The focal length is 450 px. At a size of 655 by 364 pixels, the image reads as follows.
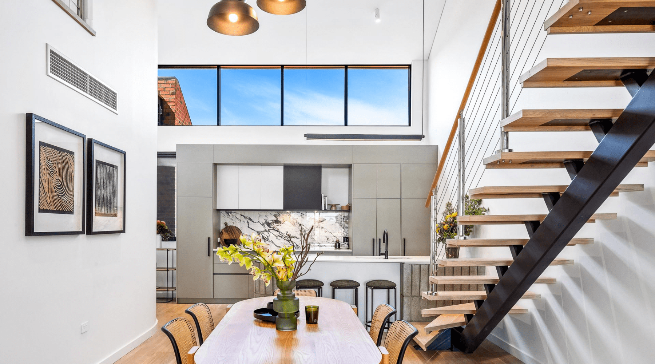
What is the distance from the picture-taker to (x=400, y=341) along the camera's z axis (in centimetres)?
253

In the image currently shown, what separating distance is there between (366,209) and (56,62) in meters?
4.56

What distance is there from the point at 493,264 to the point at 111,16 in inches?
152

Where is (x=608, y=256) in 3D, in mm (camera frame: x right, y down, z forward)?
(1942, 517, 3109)

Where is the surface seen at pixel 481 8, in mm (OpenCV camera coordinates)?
(1720, -1926, 5004)

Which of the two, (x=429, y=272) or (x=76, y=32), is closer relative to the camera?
(x=76, y=32)

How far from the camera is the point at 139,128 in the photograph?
466cm

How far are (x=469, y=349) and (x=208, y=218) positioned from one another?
13.5ft

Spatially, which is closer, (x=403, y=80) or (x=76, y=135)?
(x=76, y=135)

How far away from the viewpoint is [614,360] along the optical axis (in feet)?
9.89

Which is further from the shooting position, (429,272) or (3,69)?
(429,272)

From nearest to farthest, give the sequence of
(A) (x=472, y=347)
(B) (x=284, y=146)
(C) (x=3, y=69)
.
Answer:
(C) (x=3, y=69) → (A) (x=472, y=347) → (B) (x=284, y=146)

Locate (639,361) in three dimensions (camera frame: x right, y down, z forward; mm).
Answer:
(1950, 1120, 2809)

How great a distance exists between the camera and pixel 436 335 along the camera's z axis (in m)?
4.41

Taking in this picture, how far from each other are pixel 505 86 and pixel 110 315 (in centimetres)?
366

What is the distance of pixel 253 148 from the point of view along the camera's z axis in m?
6.86

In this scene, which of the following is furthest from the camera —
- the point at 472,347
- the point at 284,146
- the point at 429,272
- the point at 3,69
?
the point at 284,146

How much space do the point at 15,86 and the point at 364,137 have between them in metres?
4.54

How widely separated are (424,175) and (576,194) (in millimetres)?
4224

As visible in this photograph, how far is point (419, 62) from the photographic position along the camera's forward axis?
7.44m

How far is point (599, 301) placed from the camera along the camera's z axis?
125 inches

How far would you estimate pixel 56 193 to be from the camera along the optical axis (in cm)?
312

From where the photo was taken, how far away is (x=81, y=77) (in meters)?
3.49
